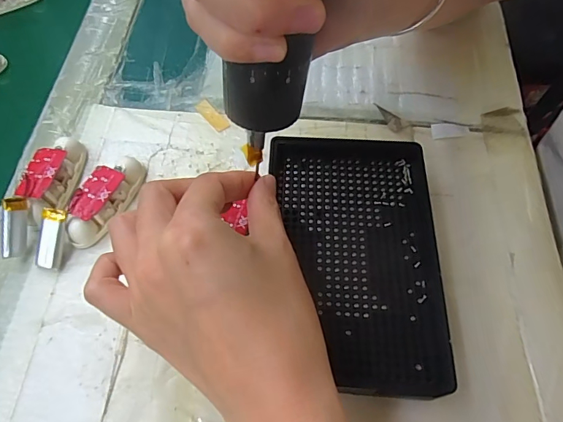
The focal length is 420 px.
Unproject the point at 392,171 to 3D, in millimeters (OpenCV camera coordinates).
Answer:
(67, -24, 261)

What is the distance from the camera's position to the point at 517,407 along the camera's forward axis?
0.715 feet

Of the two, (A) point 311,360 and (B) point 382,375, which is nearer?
(A) point 311,360

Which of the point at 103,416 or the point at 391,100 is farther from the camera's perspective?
the point at 391,100

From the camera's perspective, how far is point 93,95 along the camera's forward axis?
29.9 centimetres

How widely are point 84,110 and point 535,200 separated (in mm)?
308

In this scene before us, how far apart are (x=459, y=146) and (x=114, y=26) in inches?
11.05

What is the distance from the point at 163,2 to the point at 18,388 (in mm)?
312

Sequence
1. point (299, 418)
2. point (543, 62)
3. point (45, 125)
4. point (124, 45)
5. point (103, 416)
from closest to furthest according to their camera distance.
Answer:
point (299, 418), point (103, 416), point (45, 125), point (124, 45), point (543, 62)

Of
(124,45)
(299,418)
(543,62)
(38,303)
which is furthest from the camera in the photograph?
(543,62)

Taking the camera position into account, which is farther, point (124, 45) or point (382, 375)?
point (124, 45)

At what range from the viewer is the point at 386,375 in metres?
0.207

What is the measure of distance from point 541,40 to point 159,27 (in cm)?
59.6

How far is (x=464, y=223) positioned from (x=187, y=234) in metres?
0.182

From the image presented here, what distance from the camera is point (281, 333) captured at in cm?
14.9

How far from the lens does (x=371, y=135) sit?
292 mm

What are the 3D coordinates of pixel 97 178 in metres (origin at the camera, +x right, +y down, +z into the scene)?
(-0.111, -0.019, 0.246)

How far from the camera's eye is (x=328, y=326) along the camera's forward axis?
217 mm

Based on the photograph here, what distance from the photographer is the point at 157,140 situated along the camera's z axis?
0.283 m

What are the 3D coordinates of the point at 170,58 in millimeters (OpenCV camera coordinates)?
(-88, -120, 323)

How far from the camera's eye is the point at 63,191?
0.832 ft

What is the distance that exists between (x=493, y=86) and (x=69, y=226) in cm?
30.1

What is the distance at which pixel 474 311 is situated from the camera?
237mm
